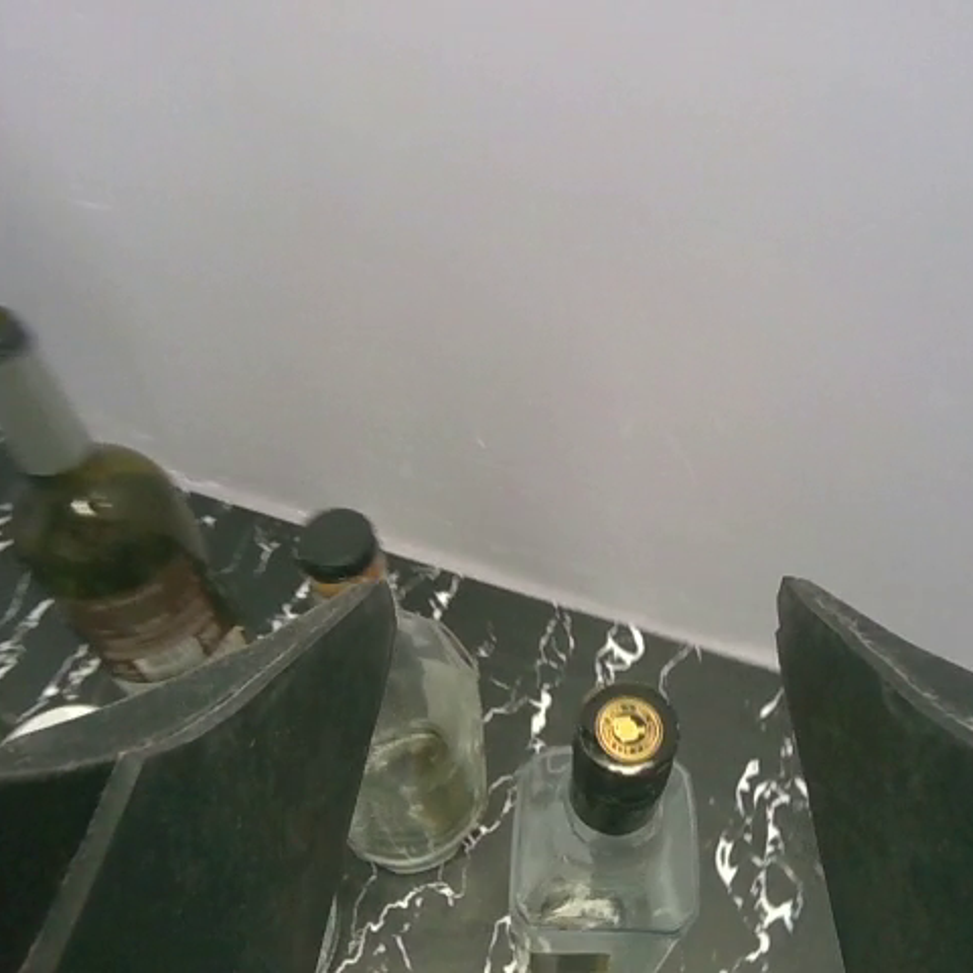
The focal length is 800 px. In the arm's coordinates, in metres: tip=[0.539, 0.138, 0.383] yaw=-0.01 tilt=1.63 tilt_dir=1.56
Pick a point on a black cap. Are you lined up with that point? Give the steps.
Black cap: at (627, 728)
Going straight down, the gripper lands at: (559, 879)
Offset right in the image ≈ 0.016 m
Offset up in the image ≈ 0.016 m
Image right, in the arm's axes = (cos(yaw), sin(yaw)) = (cos(-0.01), sin(-0.01)) = (1.000, -0.010)
Image up, in the arm's axes = (-sin(yaw), cos(yaw)) = (0.010, 1.000)
Move = offset right × image right + offset up × image up = 0.016 × (1.000, -0.010) + 0.016 × (0.010, 1.000) = (0.016, 0.016) m
New position = tip + move = (0.539, 0.138) + (0.016, 0.016) = (0.555, 0.154) m
Distance to move = √(0.016² + 0.016²) = 0.023 m
Lined up (within 0.02 m)? 0.023 ≥ 0.02, so no
